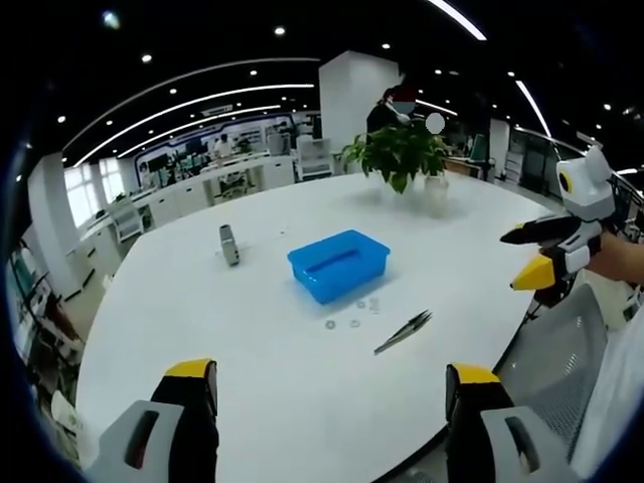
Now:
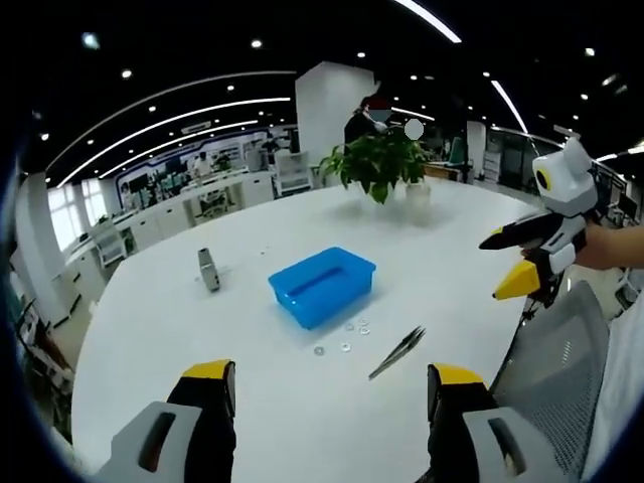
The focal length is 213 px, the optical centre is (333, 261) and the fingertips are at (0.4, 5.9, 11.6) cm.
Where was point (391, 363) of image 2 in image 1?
[396, 341]
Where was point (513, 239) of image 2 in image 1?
[532, 237]
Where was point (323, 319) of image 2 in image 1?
[336, 296]
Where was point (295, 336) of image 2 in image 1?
[309, 310]
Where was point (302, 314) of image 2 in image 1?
[317, 290]
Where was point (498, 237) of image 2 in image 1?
[519, 233]
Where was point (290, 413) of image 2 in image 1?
[297, 382]
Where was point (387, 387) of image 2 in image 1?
[392, 365]
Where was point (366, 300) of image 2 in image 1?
[379, 281]
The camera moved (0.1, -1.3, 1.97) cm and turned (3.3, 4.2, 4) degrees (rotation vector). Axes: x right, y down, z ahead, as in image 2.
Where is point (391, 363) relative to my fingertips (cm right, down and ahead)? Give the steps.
Same point in image 1: (396, 341)
Lens distortion: too large to triangulate
Estimated depth ≈ 26.3 cm
Right of the camera ≈ 8.0 cm
Down from the camera ≈ 14.1 cm
Offset = (right, down, depth) - fingertips = (8.0, 14.1, 26.3) - (0.4, 5.9, 11.6) = (7.6, 8.2, 14.7) cm
Between the fingers? no
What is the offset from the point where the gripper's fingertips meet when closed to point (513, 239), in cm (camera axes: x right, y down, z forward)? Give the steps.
Same point in image 1: (532, 237)
Lens distortion: too large to triangulate
Estimated depth ≈ 20.7 cm
Right of the camera ≈ 24.1 cm
Down from the camera ≈ -2.8 cm
Offset = (right, down, depth) - fingertips = (24.1, -2.8, 20.7) - (0.4, 5.9, 11.6) = (23.7, -8.7, 9.1) cm
Between the fingers? no
